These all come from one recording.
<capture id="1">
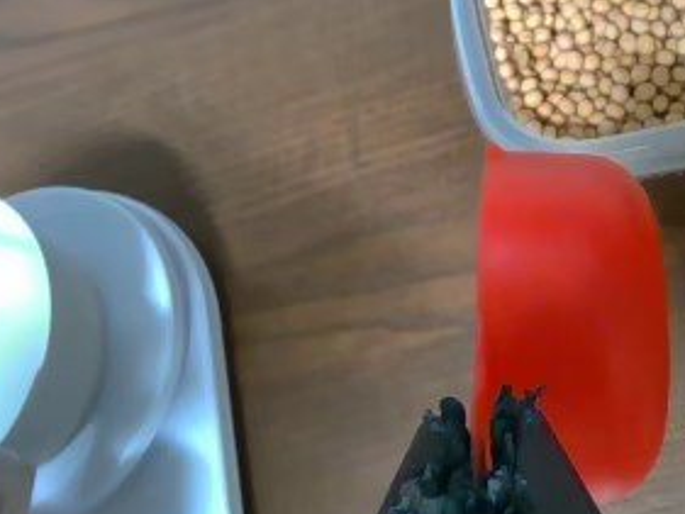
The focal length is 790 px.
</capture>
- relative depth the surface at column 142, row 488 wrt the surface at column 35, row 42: -12.3 cm
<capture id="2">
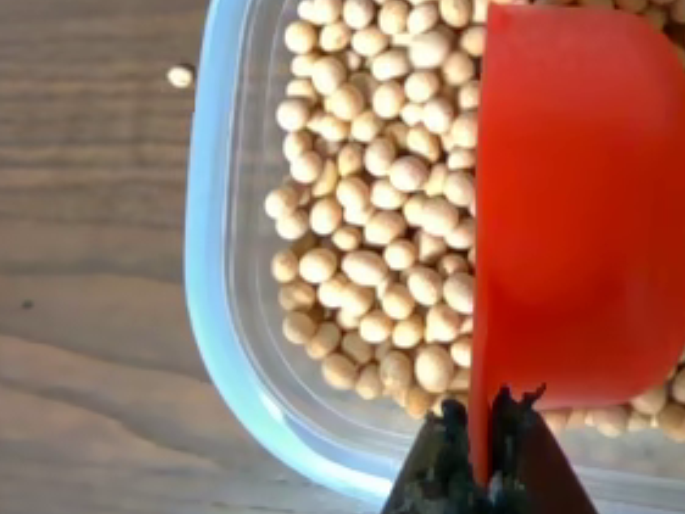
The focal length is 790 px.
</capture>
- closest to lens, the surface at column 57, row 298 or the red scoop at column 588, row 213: The red scoop at column 588, row 213
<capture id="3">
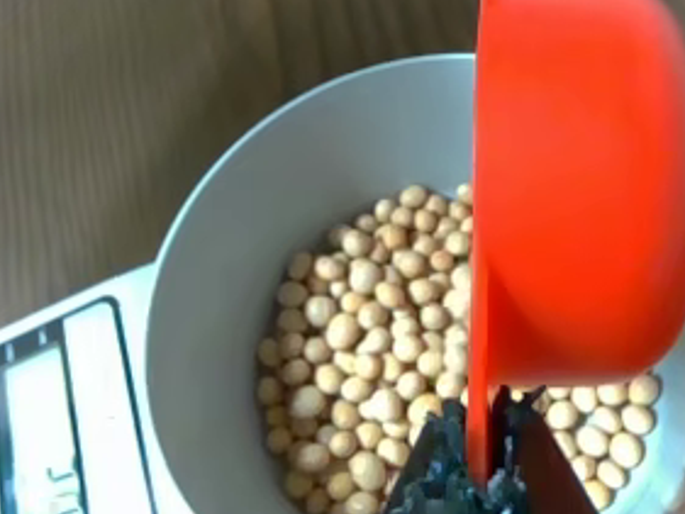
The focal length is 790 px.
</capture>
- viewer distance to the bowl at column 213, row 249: 17.8 cm
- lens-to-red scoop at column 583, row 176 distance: 9.2 cm
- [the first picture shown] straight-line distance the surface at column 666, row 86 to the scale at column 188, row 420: 21.9 cm
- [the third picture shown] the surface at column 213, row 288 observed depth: 17.9 cm
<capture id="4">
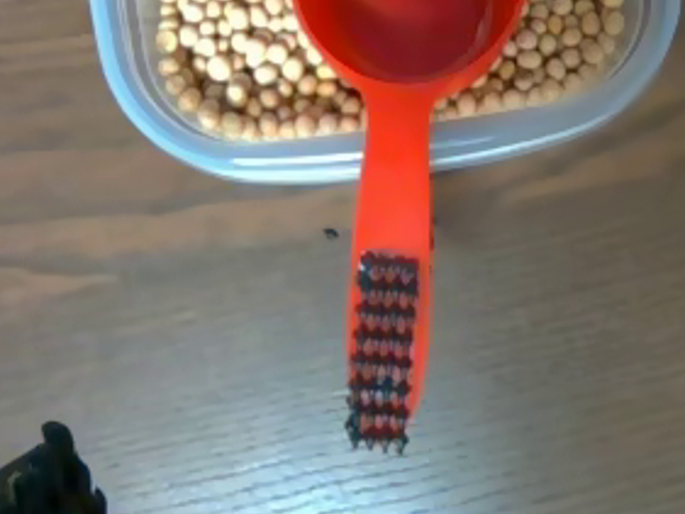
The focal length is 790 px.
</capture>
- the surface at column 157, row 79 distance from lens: 22.5 cm
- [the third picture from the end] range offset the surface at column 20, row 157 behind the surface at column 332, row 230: 10.1 cm
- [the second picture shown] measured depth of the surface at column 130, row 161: 23.8 cm
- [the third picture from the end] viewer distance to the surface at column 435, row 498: 7.9 cm
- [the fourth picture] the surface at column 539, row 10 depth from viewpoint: 23.0 cm
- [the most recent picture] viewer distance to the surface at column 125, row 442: 30.2 cm
